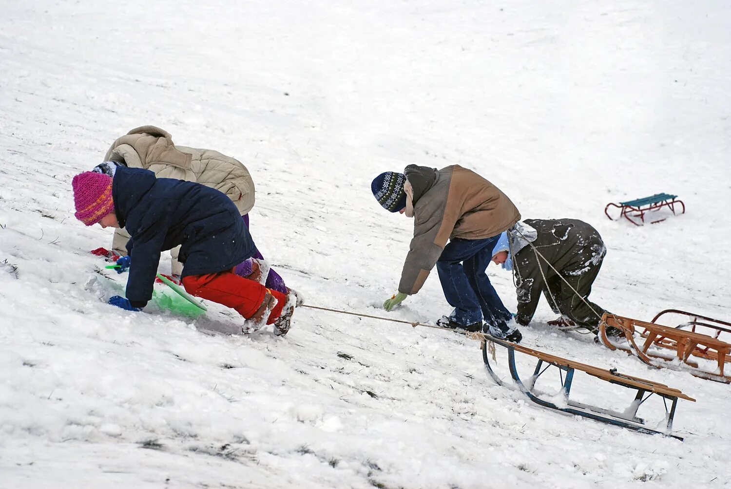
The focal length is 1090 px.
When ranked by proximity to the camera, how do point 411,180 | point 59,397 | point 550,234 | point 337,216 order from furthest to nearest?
point 337,216 → point 550,234 → point 411,180 → point 59,397

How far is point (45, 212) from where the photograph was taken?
10.8 metres

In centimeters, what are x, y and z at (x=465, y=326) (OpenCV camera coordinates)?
(96, 79, 1055)

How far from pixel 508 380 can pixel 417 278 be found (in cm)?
165

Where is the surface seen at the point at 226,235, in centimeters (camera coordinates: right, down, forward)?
(-93, -6, 730)

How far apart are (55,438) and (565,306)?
8.61 metres

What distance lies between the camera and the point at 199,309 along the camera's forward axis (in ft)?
25.5

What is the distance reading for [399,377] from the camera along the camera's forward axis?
7.48 m

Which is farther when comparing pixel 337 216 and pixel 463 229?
pixel 337 216

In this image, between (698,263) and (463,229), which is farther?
(698,263)

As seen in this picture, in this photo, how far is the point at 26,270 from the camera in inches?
277

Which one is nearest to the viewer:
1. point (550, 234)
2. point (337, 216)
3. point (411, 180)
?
point (411, 180)

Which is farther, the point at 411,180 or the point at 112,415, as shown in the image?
the point at 411,180

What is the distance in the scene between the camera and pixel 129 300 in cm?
704

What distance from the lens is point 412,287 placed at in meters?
9.90

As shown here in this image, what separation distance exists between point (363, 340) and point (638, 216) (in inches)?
587

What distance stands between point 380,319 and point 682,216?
46.5 feet

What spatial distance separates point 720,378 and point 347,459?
21.6ft

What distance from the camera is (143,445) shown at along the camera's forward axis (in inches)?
162

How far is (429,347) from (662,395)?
2.62 meters

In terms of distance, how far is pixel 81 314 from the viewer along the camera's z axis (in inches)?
238

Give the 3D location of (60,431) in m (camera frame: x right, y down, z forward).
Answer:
(-1.11, 0.68, 3.98)

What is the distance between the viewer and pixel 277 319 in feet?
25.2
